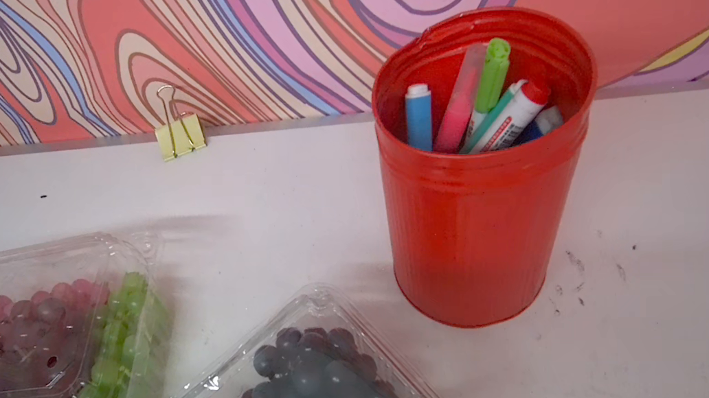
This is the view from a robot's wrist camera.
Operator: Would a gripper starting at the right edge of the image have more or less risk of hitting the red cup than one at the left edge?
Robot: more
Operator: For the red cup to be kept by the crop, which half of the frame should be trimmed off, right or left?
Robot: left
